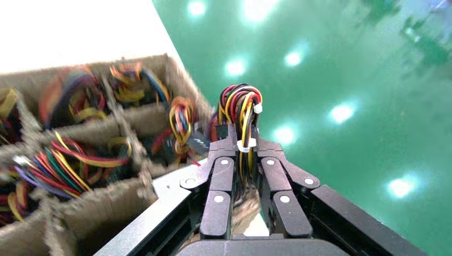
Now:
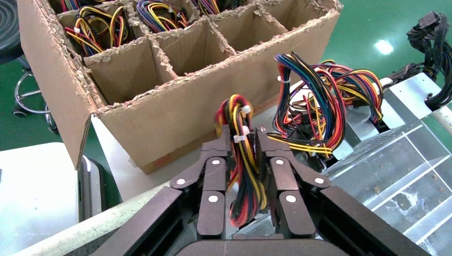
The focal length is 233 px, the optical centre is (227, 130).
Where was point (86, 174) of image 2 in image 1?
out of view
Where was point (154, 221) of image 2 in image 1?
on the gripper
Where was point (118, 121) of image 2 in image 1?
out of view
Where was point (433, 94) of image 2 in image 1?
out of view
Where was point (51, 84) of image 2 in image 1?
out of view
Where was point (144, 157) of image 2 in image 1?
out of view
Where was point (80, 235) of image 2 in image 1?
out of view
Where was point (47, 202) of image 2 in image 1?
out of view
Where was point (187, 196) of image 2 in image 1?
on the gripper
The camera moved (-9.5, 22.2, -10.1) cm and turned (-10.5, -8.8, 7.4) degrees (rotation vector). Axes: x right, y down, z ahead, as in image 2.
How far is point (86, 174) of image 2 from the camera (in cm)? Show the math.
Match in image 1: out of view, so can't triangulate
Depth ≈ 91.2 cm
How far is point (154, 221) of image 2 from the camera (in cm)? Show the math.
Match in image 1: it moves with the camera, so can't triangulate
Depth ≈ 7.8 cm
